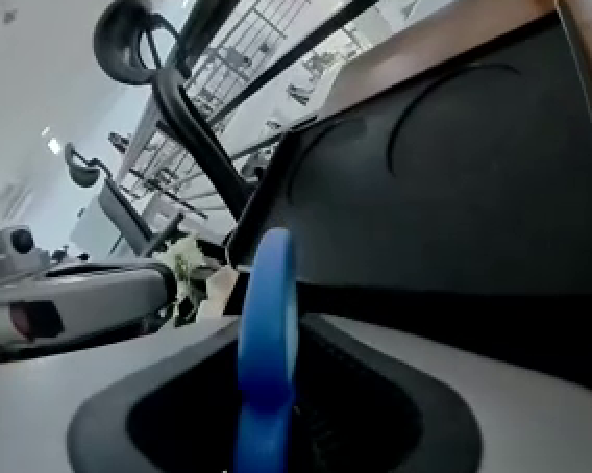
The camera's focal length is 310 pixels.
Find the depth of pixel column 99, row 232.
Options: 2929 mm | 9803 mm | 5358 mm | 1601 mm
1601 mm
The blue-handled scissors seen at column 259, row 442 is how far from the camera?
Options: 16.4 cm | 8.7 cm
8.7 cm
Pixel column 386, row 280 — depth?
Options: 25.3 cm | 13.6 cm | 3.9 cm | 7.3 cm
13.6 cm
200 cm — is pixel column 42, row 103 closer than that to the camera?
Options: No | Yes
No
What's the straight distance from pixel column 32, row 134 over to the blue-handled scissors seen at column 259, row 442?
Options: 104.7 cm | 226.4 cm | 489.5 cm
489.5 cm
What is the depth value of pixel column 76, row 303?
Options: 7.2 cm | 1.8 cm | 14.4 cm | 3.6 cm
14.4 cm
